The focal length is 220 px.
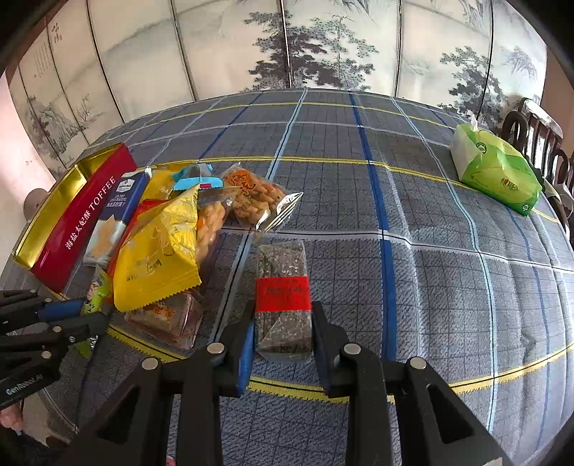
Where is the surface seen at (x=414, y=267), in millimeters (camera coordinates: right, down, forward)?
(93, 14, 137)

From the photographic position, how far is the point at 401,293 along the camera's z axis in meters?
0.127

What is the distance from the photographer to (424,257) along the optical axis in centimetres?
14.0

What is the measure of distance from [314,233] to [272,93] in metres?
0.425

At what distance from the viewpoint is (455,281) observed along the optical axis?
0.125 metres

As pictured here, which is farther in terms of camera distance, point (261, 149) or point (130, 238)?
point (261, 149)

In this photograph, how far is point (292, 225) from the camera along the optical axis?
171 mm

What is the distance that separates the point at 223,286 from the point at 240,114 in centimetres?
32.8

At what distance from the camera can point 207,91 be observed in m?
0.817

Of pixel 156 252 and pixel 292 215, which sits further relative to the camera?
pixel 292 215

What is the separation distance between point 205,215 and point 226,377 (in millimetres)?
116

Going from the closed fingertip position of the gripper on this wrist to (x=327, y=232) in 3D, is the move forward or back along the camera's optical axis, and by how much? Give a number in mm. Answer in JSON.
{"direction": "forward", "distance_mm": 35}

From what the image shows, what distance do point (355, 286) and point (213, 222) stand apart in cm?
10.6

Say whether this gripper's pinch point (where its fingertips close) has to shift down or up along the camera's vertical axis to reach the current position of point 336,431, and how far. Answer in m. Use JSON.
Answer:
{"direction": "down", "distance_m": 0.061}

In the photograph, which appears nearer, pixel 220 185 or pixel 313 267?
pixel 313 267

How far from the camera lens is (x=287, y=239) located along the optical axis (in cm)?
16.4

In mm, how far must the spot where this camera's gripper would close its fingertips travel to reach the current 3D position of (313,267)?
35

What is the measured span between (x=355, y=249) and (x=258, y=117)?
0.954 feet

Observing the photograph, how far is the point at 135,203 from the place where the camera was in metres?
0.179

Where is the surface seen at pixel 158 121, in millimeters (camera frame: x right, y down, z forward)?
(-310, -315, 418)

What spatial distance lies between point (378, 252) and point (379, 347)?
2.64 inches

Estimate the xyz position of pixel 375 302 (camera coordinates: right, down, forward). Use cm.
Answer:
(5.8, 3.4, 12.6)

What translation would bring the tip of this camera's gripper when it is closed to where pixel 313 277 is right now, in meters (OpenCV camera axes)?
(0.019, -0.017, 0.014)

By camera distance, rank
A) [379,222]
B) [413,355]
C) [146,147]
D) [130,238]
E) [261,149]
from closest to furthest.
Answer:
[413,355] → [130,238] → [379,222] → [261,149] → [146,147]

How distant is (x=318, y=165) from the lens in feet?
0.714

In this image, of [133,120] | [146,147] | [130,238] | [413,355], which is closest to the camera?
[413,355]

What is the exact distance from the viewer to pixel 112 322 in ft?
0.430
